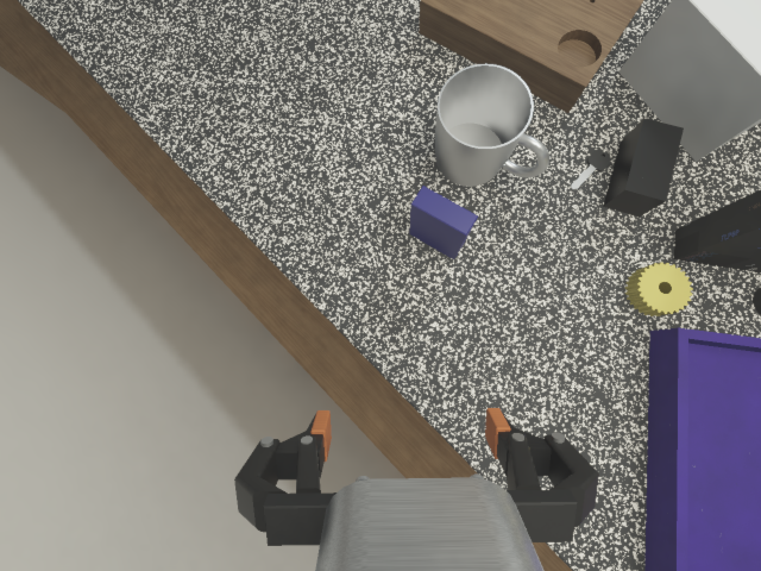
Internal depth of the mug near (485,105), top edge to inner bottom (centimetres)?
7.8
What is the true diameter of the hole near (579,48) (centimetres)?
4.1
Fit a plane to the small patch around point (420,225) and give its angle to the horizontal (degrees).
90
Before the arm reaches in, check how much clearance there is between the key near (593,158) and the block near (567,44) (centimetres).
4.9
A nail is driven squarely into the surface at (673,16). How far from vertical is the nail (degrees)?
90
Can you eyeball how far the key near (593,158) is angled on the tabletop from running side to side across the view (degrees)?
46
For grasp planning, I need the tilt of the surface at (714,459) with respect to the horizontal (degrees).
0
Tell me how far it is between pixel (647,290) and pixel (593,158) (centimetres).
14.3
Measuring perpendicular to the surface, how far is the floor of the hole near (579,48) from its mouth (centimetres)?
1.2
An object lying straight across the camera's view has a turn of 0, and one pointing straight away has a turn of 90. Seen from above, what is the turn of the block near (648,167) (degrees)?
71
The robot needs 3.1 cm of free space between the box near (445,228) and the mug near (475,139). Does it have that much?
yes
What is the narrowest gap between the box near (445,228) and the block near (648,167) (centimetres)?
14.4
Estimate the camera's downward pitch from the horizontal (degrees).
79
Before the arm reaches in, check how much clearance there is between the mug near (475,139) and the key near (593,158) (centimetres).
5.0
